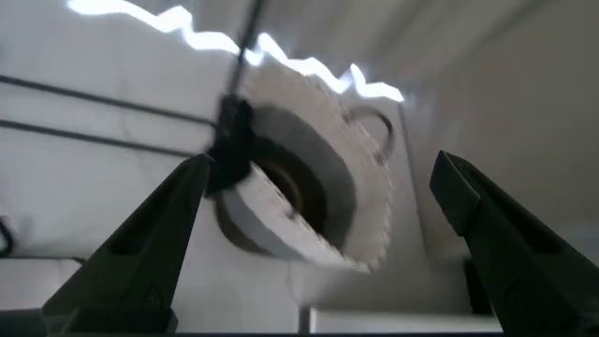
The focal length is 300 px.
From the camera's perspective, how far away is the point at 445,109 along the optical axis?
4.218 ft

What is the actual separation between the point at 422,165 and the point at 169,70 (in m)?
1.10

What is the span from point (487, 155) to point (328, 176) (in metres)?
0.62

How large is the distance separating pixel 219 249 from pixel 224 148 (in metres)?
0.49

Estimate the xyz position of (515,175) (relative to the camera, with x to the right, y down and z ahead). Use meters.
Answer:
(0.739, 0.027, 1.007)

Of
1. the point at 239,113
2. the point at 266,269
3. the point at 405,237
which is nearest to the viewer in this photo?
the point at 239,113

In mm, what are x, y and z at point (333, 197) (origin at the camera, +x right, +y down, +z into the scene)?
(118, 95, 951)

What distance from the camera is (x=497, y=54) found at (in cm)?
112.9

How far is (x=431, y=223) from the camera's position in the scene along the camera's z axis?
4.066 ft

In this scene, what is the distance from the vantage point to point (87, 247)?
0.83 metres

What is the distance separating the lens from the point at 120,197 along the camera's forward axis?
903 millimetres

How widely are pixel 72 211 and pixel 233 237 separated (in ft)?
1.49

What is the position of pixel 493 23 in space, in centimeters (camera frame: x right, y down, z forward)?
(73.8, -53.5, 111.4)

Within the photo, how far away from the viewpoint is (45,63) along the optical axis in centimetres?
95.0

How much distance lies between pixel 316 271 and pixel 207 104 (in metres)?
0.72

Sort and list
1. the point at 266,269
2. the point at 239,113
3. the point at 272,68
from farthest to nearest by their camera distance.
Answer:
the point at 266,269, the point at 272,68, the point at 239,113

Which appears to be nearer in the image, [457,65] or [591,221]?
[591,221]

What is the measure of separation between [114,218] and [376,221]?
28.98 inches

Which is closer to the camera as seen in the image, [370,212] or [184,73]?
[370,212]

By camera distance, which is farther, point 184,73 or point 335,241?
point 184,73

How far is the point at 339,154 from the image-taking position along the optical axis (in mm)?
879

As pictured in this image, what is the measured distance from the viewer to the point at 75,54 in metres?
0.99

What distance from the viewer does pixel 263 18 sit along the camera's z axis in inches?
43.04
